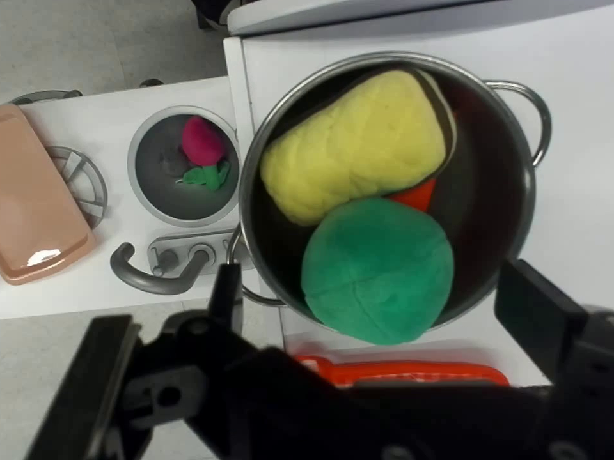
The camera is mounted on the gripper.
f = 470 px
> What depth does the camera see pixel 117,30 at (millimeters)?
1001
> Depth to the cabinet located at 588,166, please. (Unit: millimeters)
248
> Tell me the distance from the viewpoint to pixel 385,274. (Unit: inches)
7
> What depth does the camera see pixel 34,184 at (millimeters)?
600
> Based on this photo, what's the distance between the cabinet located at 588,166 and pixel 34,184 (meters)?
0.61
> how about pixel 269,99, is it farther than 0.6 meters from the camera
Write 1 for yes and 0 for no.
0
